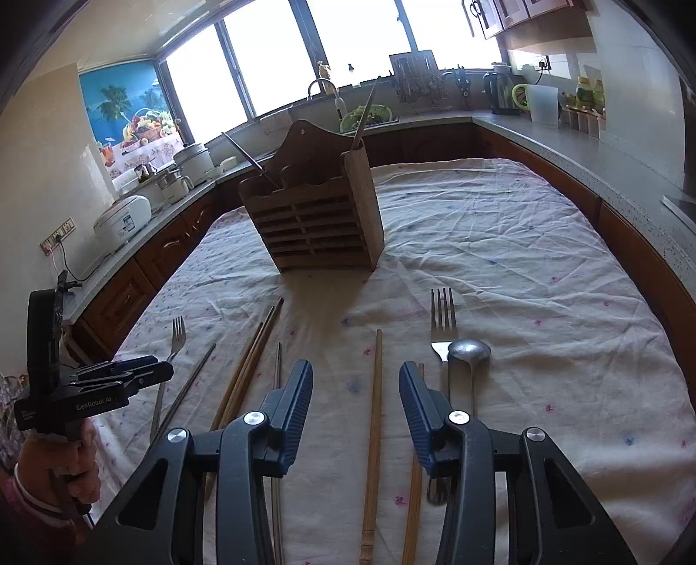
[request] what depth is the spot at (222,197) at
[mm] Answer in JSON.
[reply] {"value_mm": 1389}
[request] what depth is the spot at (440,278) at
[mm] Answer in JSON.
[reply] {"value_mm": 268}
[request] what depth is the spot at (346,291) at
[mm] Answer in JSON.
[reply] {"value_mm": 294}
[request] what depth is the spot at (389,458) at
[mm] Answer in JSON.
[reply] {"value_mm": 154}
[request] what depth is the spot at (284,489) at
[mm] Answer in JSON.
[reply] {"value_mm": 150}
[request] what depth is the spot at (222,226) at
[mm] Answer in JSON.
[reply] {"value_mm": 639}
